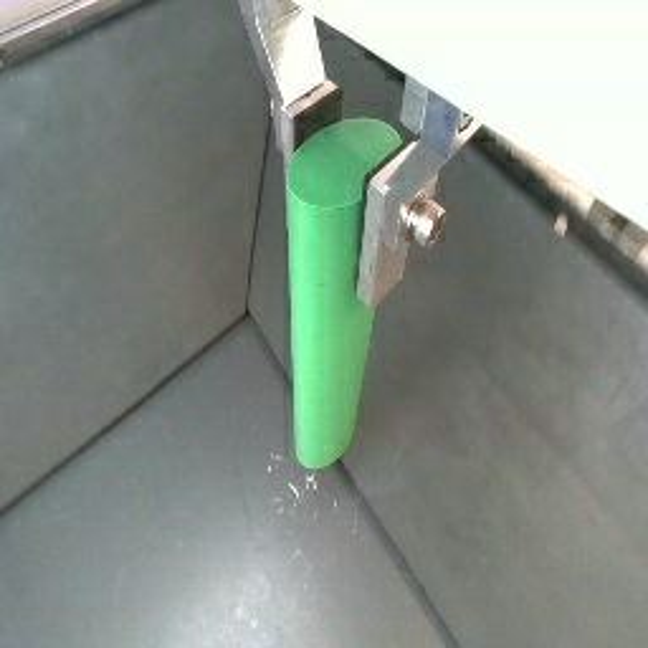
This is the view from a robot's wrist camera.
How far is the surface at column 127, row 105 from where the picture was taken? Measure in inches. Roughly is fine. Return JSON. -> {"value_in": 13}
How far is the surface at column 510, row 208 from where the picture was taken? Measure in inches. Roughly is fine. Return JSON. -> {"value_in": 10}
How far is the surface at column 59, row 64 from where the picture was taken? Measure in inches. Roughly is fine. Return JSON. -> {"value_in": 12}
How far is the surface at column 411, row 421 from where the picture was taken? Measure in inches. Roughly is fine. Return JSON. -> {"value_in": 12}
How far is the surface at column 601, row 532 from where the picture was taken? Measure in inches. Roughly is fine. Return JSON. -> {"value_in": 9}
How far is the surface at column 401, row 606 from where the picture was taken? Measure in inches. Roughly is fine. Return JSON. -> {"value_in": 12}
